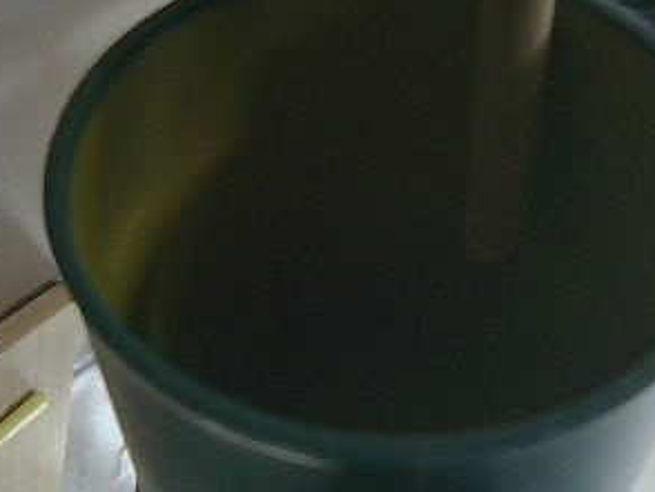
**Question:** Is the point at (52, 212) nearer to the point the photo was taken from than the point at (616, 234)? Return a boolean.
**Answer:** True

**Question:** From the camera's point of view, is the point at (201, 461) or the point at (108, 161) farther away?
**Answer:** The point at (108, 161) is further away.

